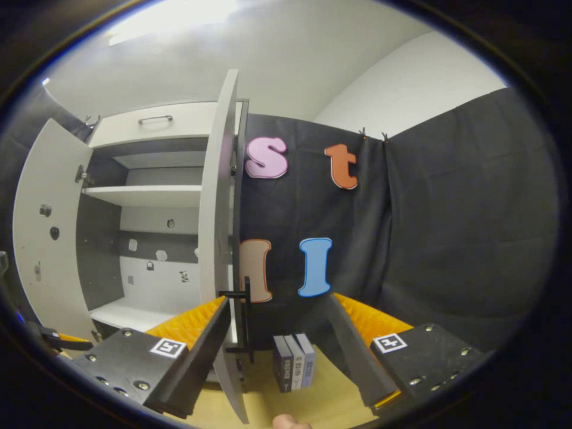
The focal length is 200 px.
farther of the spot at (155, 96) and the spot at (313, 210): spot at (155, 96)
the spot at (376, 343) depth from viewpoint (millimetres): 66
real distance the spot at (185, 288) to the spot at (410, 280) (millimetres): 946
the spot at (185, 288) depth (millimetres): 610
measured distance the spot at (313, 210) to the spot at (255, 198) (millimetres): 247
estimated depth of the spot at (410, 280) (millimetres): 659
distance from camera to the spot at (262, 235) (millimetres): 742
